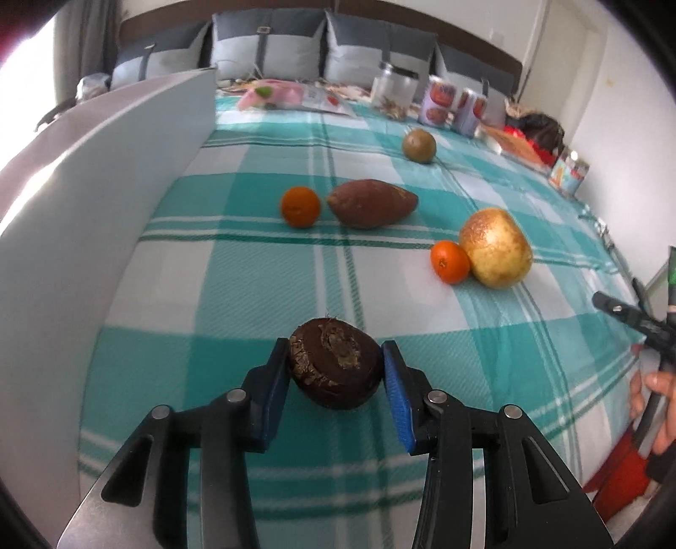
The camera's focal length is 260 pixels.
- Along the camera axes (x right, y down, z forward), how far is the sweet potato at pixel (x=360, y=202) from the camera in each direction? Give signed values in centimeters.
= (1.8, -5.7, 18.6)
